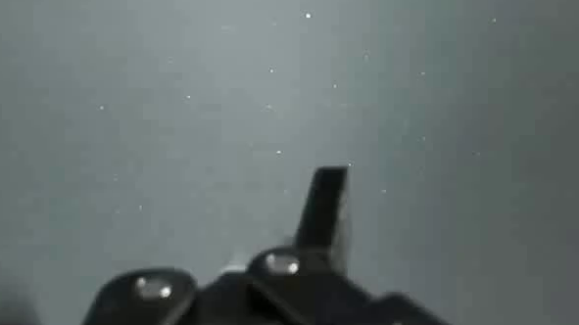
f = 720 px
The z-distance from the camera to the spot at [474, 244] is 63.0cm.
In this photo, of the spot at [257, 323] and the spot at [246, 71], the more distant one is the spot at [246, 71].
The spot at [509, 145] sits 58.7cm from the camera.
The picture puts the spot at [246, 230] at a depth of 62.6cm.
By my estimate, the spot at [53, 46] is 56.1cm from the camera.
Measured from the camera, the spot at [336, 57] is 55.9cm away.
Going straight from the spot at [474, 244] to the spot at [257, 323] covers 54.5cm.
